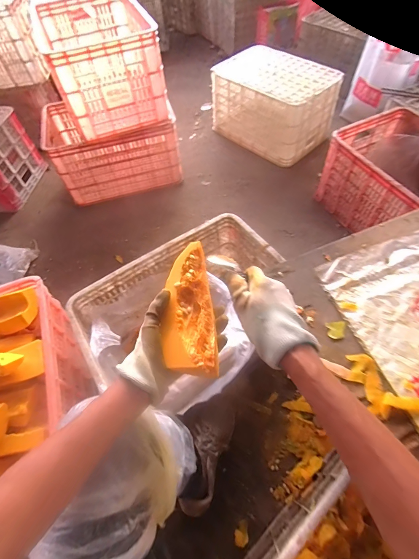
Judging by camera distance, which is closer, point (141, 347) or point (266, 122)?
point (141, 347)

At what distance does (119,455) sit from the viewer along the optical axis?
0.378 m

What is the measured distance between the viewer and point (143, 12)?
3.325 feet

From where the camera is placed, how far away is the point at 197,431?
0.722 meters

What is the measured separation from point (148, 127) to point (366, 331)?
3.380ft

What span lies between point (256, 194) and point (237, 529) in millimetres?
1230

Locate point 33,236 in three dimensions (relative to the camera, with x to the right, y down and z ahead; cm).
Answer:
(-76.8, -18.8, 131.3)

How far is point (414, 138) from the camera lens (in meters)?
1.075

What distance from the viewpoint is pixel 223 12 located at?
1.862 metres

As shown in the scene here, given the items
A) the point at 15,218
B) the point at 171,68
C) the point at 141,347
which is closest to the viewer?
the point at 141,347

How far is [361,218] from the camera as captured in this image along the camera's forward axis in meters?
1.095

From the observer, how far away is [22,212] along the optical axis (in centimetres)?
134.8

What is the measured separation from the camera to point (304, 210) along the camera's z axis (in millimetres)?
1338

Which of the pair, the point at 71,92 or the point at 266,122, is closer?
the point at 71,92

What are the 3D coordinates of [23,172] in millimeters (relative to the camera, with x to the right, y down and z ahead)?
(-842, -484, 1367)

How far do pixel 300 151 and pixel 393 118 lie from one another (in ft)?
1.224

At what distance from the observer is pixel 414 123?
1096 mm

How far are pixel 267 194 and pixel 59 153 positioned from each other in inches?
34.92

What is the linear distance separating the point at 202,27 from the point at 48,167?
1592 mm

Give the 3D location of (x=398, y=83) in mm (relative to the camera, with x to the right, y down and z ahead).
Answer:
(803, -830, 1279)

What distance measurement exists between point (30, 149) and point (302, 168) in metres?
1.297

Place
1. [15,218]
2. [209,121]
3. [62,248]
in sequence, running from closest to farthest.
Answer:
[62,248], [15,218], [209,121]
